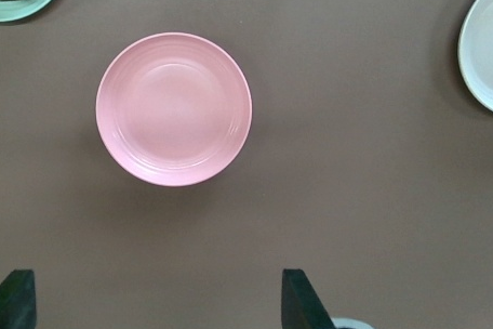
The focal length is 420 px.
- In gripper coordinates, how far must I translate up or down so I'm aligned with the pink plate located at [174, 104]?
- 4.9cm up
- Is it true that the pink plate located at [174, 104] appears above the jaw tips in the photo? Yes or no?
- yes
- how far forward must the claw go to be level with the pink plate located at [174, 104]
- around 39.2cm
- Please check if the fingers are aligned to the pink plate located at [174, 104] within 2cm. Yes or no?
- no
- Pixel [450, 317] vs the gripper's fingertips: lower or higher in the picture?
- lower
